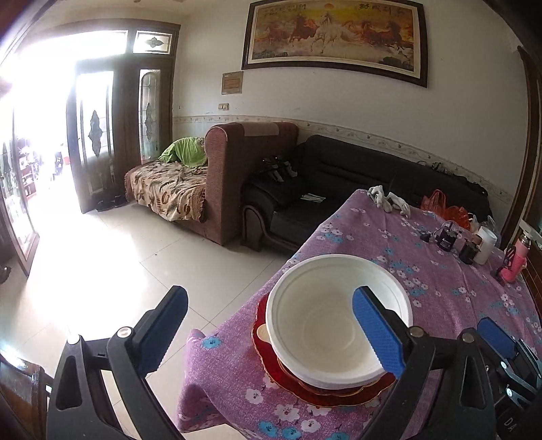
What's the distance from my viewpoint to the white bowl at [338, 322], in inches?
8.8
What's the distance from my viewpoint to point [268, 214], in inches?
57.0
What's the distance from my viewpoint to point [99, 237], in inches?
60.2
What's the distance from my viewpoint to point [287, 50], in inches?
60.5
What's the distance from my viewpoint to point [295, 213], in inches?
54.8
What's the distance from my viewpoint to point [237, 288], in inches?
50.8
